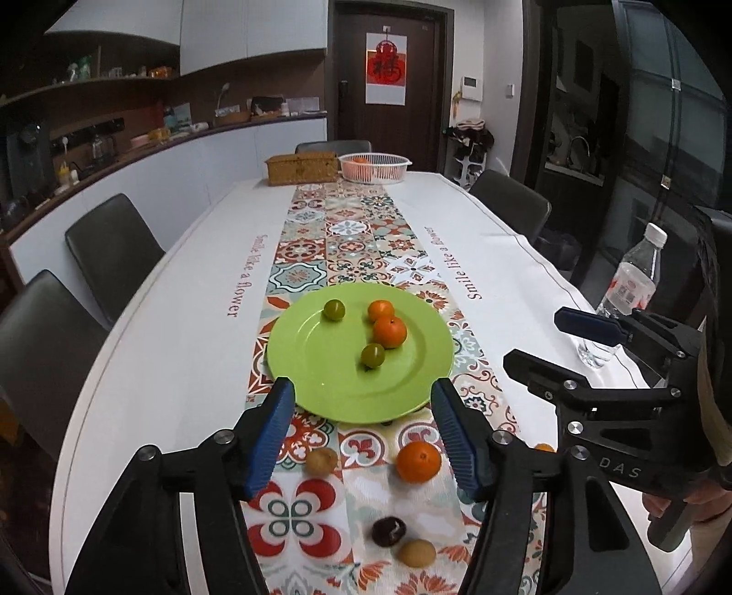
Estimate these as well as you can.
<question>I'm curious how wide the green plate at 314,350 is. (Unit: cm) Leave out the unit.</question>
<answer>21.3</answer>
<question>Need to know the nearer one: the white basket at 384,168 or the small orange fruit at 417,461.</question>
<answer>small orange fruit</answer>
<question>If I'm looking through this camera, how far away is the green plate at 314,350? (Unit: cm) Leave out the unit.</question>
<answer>33.2</answer>
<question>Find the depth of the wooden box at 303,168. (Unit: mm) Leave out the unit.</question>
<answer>881</answer>
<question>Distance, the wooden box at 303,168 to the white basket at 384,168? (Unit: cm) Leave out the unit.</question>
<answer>28.4</answer>
